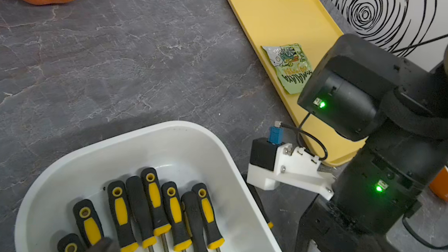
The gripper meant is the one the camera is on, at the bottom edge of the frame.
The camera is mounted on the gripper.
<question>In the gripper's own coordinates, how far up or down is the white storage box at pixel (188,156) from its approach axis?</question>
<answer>Down by 3.7 inches.</answer>
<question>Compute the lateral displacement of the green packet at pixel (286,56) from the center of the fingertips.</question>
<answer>Right by 3.4 inches.</answer>
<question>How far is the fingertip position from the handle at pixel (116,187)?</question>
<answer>~7.6 inches.</answer>
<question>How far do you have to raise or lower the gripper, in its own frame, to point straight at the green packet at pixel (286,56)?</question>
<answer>Down by 2.3 inches.</answer>
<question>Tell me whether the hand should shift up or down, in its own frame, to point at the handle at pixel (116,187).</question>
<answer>Down.</answer>
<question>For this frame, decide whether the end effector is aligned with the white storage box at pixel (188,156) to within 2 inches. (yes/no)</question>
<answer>No.</answer>
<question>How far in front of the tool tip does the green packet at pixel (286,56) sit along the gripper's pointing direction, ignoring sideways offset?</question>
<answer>~15.4 inches.</answer>
